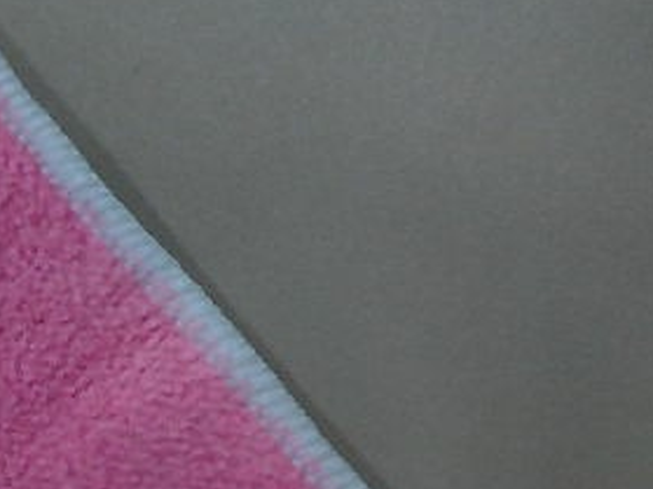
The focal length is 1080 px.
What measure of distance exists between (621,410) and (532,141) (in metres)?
0.044

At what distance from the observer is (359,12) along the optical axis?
17.6 centimetres

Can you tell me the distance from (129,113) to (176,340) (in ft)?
0.126

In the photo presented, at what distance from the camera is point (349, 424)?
0.559ft

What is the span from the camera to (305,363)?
17.3cm

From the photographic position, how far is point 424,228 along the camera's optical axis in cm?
17.0

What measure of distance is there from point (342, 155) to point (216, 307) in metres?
0.032

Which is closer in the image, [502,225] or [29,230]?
[502,225]

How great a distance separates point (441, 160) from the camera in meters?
0.170

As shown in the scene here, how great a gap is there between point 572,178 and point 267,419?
0.061 metres

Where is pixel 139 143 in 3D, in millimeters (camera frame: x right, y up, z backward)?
(-31, 16, -184)

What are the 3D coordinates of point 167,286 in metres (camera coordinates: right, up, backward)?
(-0.026, -0.007, -0.181)

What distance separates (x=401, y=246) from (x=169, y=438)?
0.049 meters

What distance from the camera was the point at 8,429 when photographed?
186 mm

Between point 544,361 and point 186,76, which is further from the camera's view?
point 186,76

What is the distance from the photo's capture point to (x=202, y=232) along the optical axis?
18.0cm

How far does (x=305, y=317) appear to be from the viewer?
0.571 ft

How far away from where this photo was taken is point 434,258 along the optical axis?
0.169 m

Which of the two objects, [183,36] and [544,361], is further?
[183,36]

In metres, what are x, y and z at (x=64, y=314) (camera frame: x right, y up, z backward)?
(-0.043, -0.012, -0.185)
